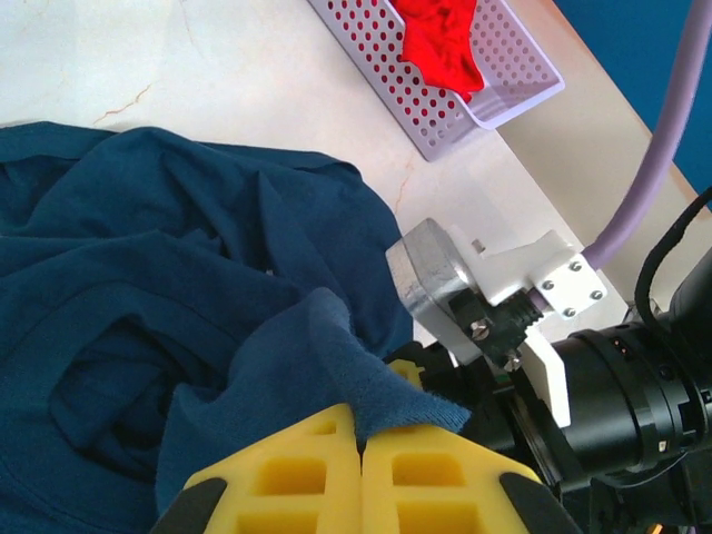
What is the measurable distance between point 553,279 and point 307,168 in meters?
0.289

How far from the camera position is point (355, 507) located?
0.188ft

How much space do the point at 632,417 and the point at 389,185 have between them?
0.324 meters

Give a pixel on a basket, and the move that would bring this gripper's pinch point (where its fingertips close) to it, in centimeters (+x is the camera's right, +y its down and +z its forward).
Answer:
[515,69], offset (22.2, -31.2, 51.8)

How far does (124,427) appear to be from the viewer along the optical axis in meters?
0.233

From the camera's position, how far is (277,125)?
40.5 centimetres

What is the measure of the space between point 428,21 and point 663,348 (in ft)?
1.659

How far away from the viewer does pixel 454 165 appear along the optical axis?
0.521m

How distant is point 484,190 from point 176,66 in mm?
358

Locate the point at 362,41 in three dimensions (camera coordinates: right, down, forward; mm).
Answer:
(6, -245, 475)

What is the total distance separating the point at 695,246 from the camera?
0.582 metres

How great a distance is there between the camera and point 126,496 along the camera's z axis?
0.218 meters

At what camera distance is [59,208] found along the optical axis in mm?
255

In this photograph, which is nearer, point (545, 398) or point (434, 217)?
point (545, 398)

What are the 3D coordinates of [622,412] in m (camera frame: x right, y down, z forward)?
(0.104, 0.057, 0.169)

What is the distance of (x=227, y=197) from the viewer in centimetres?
31.8

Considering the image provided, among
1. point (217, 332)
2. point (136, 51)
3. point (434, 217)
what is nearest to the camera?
point (217, 332)

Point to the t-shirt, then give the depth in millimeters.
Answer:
(168, 278), 246 millimeters
